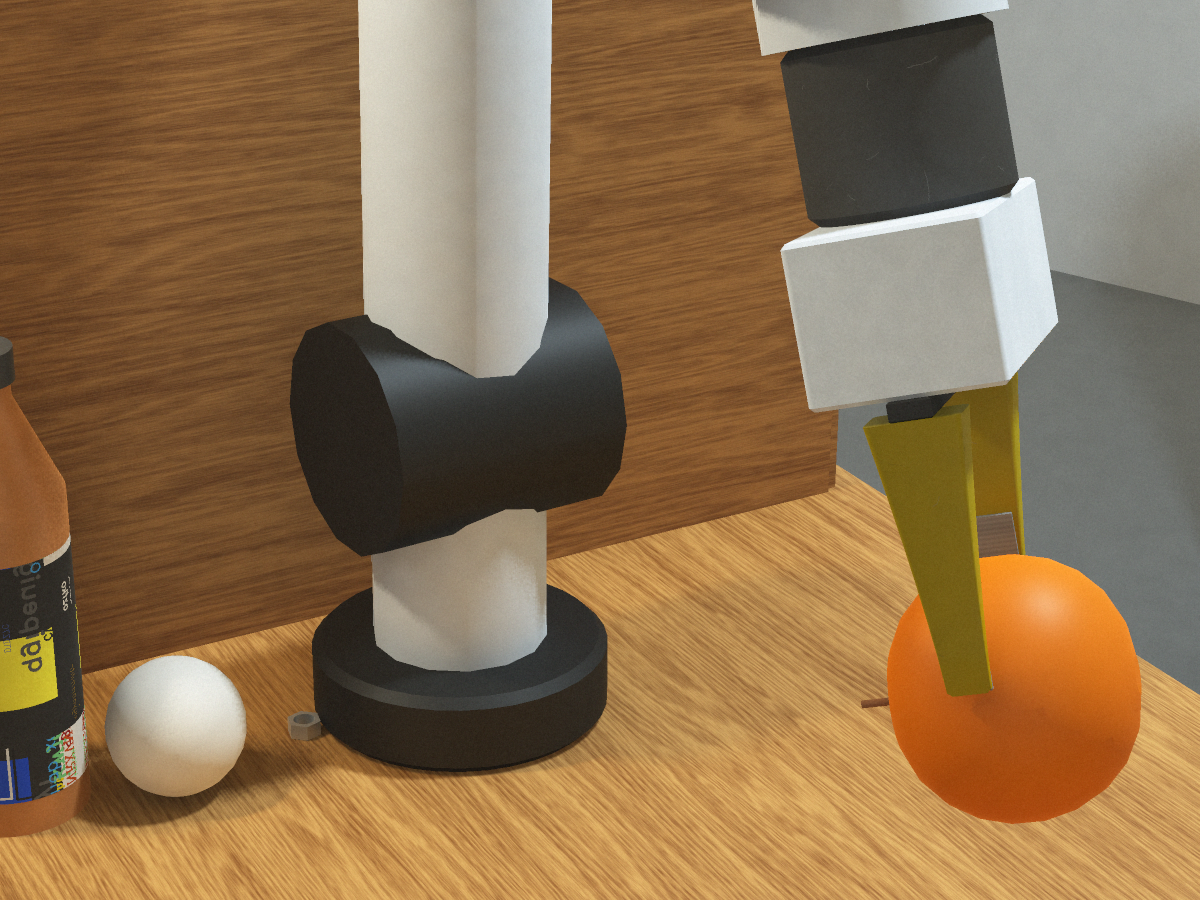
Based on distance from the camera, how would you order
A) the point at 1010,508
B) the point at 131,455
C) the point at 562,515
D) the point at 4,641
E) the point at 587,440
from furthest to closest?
the point at 562,515 → the point at 131,455 → the point at 587,440 → the point at 4,641 → the point at 1010,508

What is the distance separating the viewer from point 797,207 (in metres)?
1.241

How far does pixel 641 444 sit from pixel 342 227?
0.682 ft

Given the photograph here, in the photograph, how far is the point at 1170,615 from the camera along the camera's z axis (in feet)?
9.182

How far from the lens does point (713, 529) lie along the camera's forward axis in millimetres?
1271

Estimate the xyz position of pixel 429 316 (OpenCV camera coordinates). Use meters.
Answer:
(-0.067, -0.052, 0.993)

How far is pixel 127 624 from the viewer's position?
44.35 inches

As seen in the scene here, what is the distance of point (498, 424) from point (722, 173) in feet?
0.849

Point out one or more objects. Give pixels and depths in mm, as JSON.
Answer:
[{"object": "nut", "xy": [304, 725], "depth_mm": 1068}]

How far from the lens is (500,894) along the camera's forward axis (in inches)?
37.89

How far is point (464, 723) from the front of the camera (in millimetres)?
1034

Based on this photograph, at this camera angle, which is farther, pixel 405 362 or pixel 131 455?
pixel 131 455

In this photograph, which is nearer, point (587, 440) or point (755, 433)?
point (587, 440)

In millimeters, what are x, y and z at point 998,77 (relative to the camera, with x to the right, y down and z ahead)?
(118, -110, 747)

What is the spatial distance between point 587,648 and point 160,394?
0.216 metres

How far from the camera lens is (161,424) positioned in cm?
110.1

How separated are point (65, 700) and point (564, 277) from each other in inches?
12.84

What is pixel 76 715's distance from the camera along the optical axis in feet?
3.288
